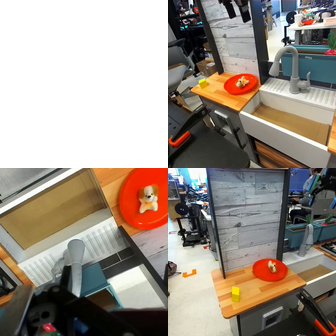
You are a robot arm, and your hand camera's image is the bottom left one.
> Is the spot at pixel 137,279 more distant from the camera than 20 cm?
Yes.
> What's the depth to the spout @ 76,265? Answer in centimeters. Digits only.
31.4
> what depth is the spot at pixel 84,199 at
Answer in centimeters. Digits only.
53.4
> Need depth of the spot at pixel 80,278 from the camera. Answer in centimeters. Digits only.
30.7
> whether the spot at pixel 79,303 is farther from the viewer than the spot at pixel 52,181
No.
> What's the depth to the spot at pixel 122,194? Answer in centimeters. Digits only.
42.8
